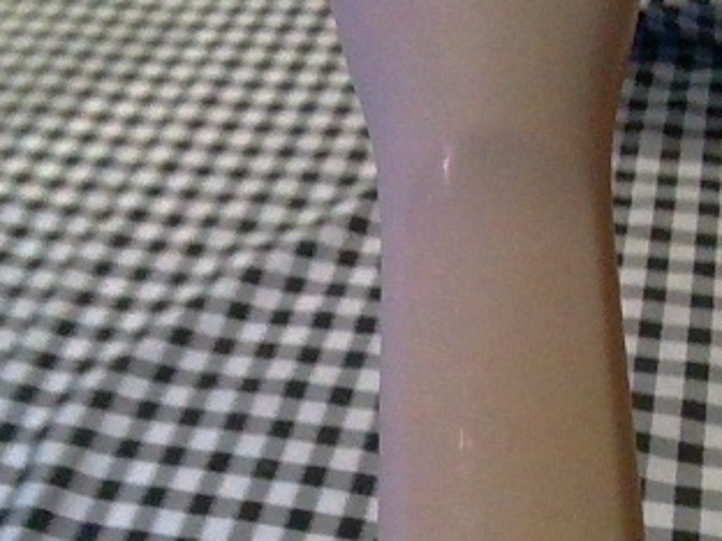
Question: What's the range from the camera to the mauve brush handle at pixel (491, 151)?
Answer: I'd estimate 0.09 m.

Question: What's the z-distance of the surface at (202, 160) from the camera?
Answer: About 0.54 m from the camera.

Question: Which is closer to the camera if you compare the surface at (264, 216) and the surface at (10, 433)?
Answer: The surface at (10, 433) is nearer.

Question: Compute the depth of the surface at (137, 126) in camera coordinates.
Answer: Its depth is about 0.57 m.

